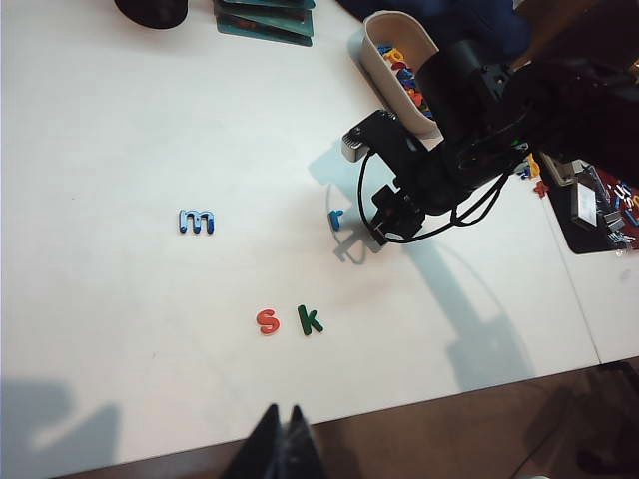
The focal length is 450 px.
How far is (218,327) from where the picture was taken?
440 millimetres

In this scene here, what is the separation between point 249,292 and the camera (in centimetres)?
46.6

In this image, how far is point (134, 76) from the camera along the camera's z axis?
0.508 meters

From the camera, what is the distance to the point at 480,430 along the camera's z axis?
4.468ft

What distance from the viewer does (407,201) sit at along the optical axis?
464 mm

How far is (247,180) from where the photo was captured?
1.691 feet

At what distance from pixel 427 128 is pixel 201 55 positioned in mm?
308

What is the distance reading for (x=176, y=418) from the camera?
397mm

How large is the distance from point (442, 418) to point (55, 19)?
50.95 inches

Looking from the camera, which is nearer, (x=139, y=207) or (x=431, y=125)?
(x=139, y=207)

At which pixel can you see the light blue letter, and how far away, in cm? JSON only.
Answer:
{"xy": [334, 220], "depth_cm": 53.7}

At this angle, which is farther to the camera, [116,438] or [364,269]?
[364,269]

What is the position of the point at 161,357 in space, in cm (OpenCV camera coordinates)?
(-15.0, 10.6, 41.0)

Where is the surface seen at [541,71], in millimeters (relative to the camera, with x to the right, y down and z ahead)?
(149, -118, 317)

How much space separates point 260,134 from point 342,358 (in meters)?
0.280

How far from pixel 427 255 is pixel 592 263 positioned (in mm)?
305

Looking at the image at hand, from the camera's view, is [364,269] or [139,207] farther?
[364,269]

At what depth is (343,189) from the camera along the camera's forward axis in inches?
22.25
